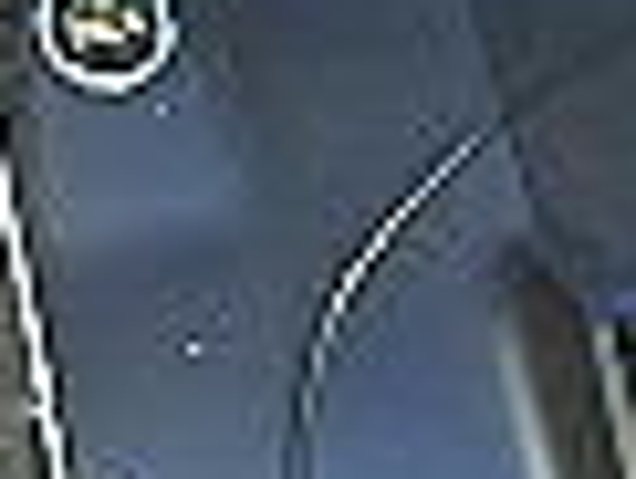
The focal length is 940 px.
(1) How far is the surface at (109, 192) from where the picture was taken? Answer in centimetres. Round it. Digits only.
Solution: 43
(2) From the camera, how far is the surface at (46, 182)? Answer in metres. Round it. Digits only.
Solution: 0.43
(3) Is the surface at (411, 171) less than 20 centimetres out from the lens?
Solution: nope
